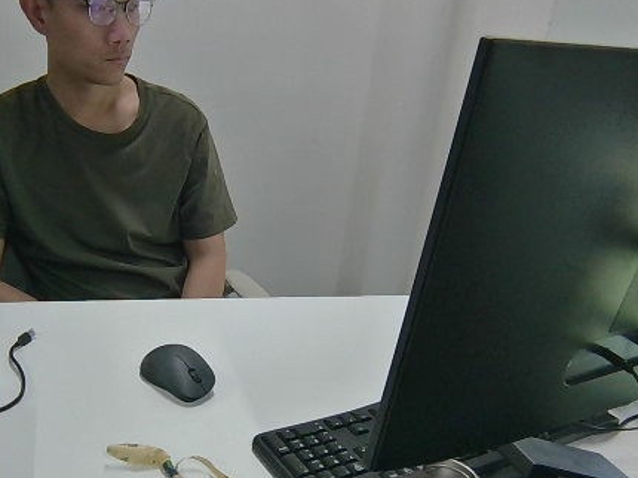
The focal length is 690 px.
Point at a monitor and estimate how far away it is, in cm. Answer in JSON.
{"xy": [583, 174], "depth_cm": 45.6}
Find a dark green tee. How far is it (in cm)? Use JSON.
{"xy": [95, 211], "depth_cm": 121.0}
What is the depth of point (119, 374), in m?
0.864
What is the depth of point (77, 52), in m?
1.091
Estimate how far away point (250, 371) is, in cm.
89.7
